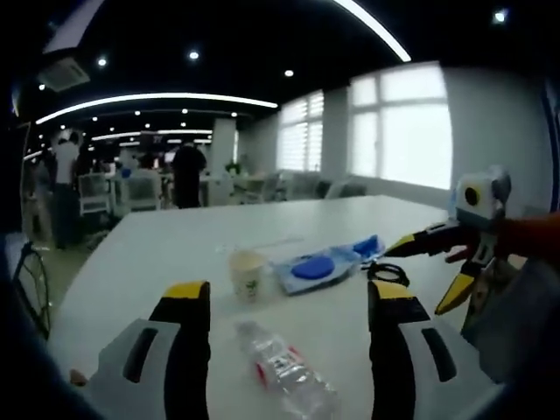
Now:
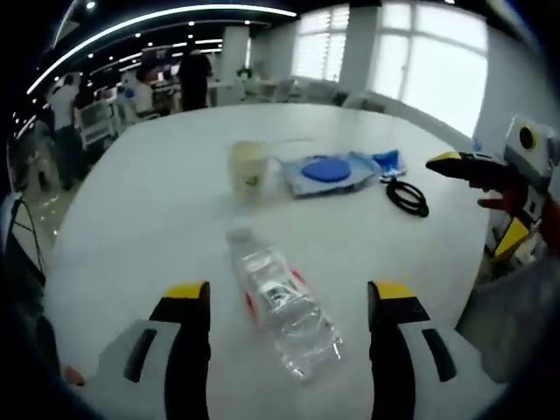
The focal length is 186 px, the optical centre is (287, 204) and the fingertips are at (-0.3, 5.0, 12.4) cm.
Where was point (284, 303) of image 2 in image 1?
[286, 369]
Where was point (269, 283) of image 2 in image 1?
[274, 358]
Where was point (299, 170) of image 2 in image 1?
[289, 269]
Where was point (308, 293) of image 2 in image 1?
[303, 362]
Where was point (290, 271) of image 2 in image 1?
[287, 348]
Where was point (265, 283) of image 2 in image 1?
[270, 358]
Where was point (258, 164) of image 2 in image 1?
[256, 271]
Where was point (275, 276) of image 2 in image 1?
[277, 352]
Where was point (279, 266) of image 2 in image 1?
[279, 345]
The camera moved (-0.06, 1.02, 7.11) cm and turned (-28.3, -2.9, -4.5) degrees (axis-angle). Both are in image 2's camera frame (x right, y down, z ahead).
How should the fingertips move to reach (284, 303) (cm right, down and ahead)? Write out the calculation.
In image 1: (286, 369)
Lens distortion: too large to triangulate
Depth by eye ≈ 12.4 cm
Right of the camera ≈ -0.2 cm
Down from the camera ≈ 7.3 cm
From the fingertips = (right, down, depth) - fingertips = (-0.2, 7.3, 12.4) - (-0.3, 5.0, 12.4) = (0.1, 2.3, 0.0) cm
Between the fingers? no
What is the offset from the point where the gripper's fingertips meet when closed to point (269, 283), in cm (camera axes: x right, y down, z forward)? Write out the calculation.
In image 1: (274, 358)
Lens distortion: too large to triangulate
Depth by eye ≈ 13.4 cm
Right of the camera ≈ -1.4 cm
Down from the camera ≈ 6.1 cm
From the fingertips = (right, down, depth) - fingertips = (-1.4, 6.1, 13.4) - (-0.3, 5.0, 12.4) = (-1.1, 1.1, 1.0) cm
Between the fingers? maybe
